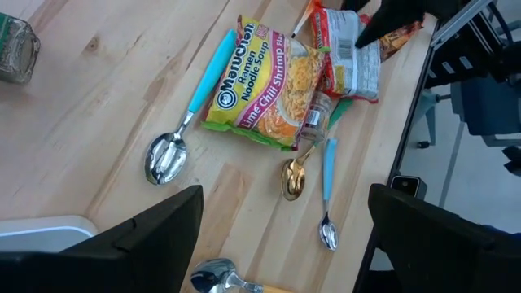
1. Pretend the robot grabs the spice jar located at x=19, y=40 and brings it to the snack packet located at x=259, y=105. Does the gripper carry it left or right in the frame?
right
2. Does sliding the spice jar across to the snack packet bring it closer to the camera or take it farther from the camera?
farther
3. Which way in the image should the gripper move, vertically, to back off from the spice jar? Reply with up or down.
down
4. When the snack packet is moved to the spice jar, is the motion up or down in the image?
up
